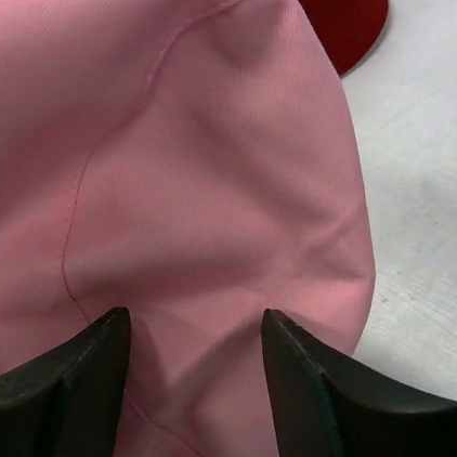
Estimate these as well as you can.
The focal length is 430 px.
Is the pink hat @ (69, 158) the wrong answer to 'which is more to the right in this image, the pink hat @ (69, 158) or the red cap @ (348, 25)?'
yes
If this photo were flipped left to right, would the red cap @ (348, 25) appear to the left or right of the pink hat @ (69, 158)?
left
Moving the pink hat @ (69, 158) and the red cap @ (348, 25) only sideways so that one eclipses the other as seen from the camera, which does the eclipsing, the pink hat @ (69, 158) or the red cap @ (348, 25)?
the pink hat
